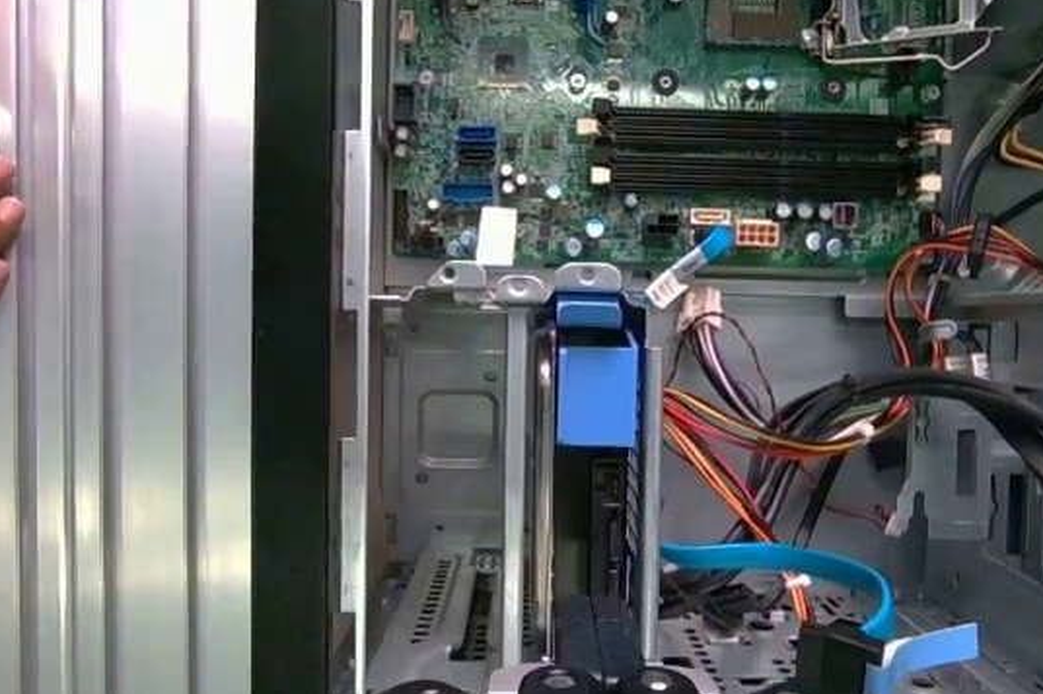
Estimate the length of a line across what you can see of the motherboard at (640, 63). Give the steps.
True size ≈ 24.3 cm
Edges: (394, 58), (945, 71)
Size in the image = √((945 - 394)² + (71 - 58)²) = 551 px
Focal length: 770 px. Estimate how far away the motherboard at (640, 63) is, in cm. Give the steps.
Depth = focal length · true size / size in the image = 770 · 24.3 / 551 = 34.0 cm
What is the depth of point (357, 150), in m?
0.190
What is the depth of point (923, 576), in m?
0.351
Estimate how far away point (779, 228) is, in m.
0.336
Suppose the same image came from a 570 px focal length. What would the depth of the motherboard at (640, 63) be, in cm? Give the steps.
Depth = focal length · true size / size in the image = 570 · 24.3 / 551 = 25.1 cm
